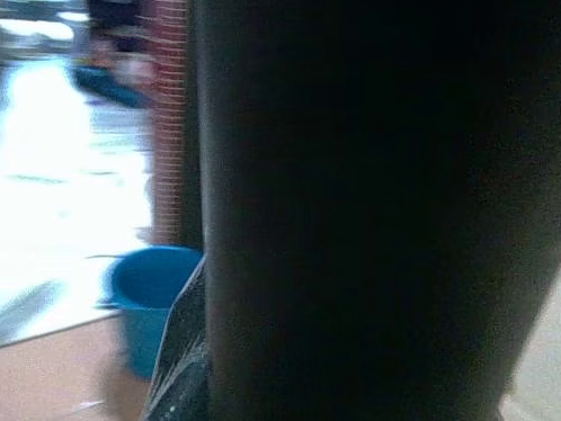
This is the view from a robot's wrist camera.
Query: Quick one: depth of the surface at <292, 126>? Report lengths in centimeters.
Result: 5.3 cm
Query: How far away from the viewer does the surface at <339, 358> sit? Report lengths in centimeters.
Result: 6.8 cm
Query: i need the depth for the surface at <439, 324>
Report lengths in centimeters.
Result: 6.3 cm
